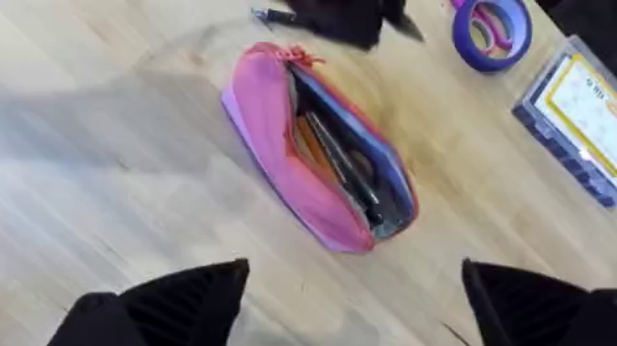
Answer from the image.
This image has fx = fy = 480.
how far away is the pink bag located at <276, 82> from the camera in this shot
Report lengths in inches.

16.4in

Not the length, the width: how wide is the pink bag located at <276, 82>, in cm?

10.9cm

